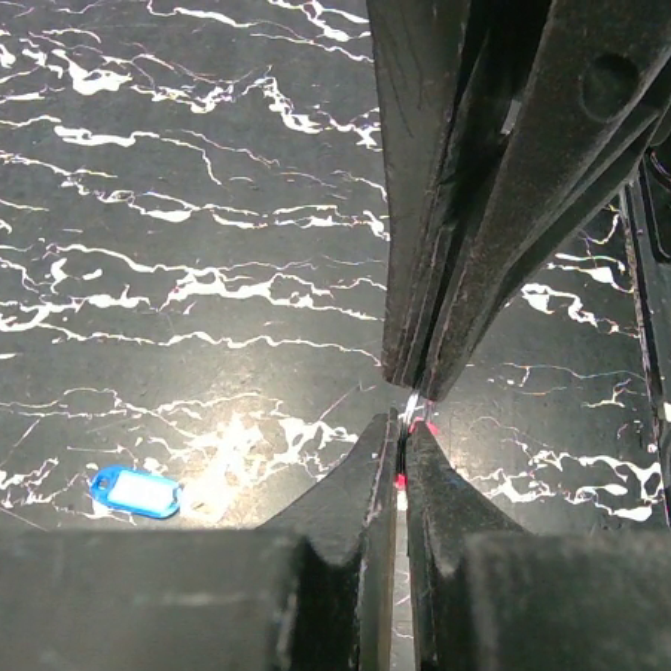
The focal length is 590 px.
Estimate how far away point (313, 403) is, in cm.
35.9
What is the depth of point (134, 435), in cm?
33.1
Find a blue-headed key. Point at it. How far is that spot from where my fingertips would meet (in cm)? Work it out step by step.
Where the fingertips would meet: at (401, 435), depth ≈ 14.9 cm
Blue-headed key: at (134, 491), depth ≈ 31.5 cm
Forward = object depth - fingertip depth = 31.5 - 14.9 = 16.6 cm
Right of the fingertips ≈ -14.7 cm
Down from the fingertips ≈ 5.2 cm
Straight-line distance = √(forward² + right² + down²) = √(16.6² + (-14.7)² + 5.2²) = 22.8 cm
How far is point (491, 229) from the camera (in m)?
0.10
